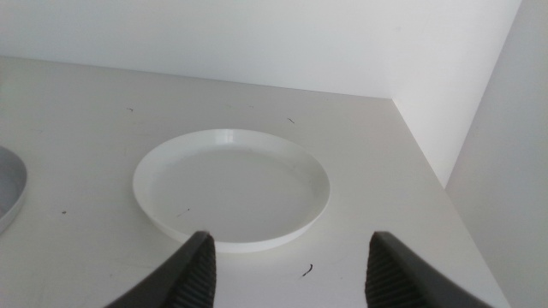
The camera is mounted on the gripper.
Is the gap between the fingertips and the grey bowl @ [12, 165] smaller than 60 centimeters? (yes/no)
yes
